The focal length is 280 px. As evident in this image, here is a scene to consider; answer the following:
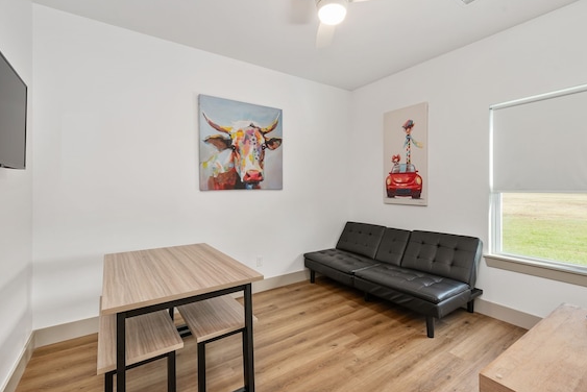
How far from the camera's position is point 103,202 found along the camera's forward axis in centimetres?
260

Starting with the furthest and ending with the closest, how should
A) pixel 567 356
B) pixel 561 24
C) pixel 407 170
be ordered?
1. pixel 407 170
2. pixel 561 24
3. pixel 567 356

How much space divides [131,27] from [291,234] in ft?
9.11

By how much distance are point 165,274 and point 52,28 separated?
232 centimetres

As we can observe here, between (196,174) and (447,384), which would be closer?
(447,384)

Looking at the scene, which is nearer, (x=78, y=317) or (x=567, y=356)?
(x=567, y=356)

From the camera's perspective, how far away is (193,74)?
3025 mm

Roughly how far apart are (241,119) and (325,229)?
196cm

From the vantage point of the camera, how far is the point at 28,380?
6.45 feet

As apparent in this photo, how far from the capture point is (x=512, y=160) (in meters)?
2.55

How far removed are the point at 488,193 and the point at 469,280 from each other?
90 centimetres

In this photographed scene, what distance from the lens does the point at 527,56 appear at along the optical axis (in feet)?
7.99

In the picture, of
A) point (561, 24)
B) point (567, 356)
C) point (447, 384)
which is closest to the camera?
point (567, 356)

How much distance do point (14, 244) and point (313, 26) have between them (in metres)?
2.86

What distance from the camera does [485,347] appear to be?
2.19 metres

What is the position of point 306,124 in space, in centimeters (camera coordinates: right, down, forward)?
(18, -99, 387)

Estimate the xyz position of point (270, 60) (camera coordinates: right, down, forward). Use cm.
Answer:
(-26, -159, 330)

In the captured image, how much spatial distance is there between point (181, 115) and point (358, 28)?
6.37 feet

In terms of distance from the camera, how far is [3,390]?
169 cm

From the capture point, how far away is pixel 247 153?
3.34m

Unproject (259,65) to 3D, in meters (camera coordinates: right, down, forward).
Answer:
(-0.41, -1.59, 3.42)

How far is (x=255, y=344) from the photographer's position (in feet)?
7.64

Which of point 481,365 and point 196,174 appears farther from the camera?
point 196,174
